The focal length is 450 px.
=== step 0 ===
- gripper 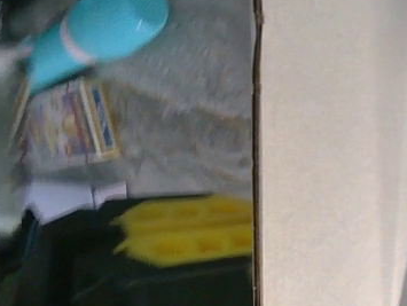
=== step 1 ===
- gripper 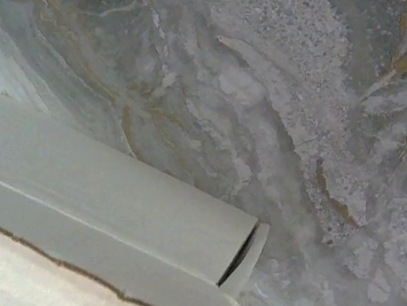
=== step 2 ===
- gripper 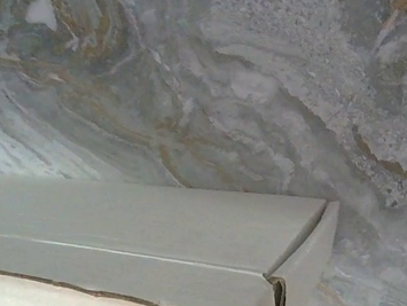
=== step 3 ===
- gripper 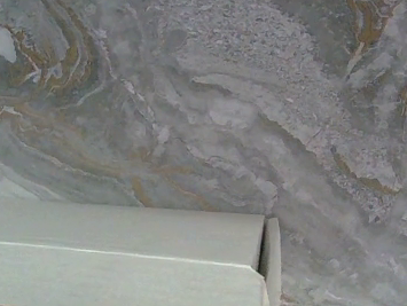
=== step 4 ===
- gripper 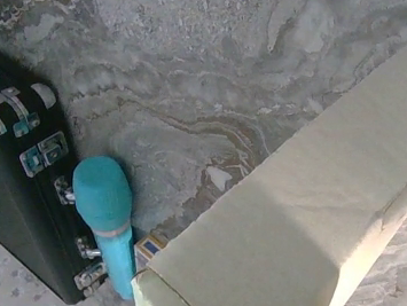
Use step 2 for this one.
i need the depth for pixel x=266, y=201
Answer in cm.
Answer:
21.6
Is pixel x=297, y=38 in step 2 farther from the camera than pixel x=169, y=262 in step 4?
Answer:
Yep
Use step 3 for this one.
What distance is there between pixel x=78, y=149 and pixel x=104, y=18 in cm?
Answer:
7.2
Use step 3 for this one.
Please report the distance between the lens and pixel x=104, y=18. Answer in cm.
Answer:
25.2
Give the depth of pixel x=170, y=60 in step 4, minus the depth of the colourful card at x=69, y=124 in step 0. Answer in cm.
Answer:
-10.8
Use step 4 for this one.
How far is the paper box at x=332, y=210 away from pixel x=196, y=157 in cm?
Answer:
20.1
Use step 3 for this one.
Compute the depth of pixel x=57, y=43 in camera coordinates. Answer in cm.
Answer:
25.4
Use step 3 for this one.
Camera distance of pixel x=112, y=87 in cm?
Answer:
24.6
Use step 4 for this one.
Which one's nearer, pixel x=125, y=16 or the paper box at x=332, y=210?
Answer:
paper box at x=332, y=210
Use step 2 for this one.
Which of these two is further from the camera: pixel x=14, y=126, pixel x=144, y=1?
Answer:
pixel x=14, y=126
